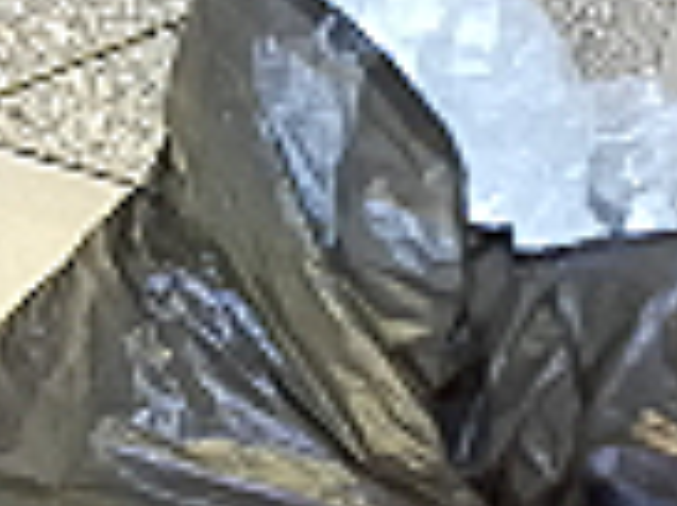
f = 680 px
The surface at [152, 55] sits 79.1cm from the camera.
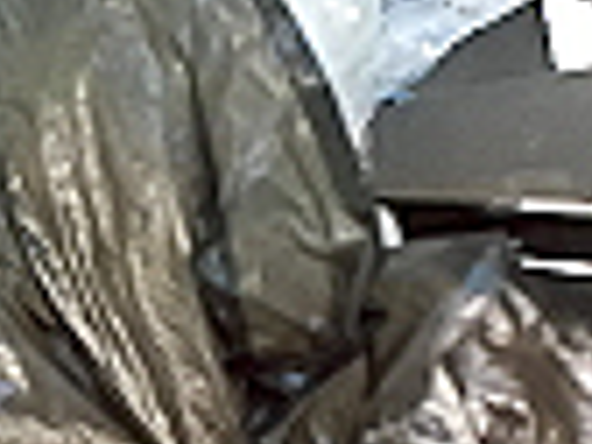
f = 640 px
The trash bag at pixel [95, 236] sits 11.7cm from the camera.
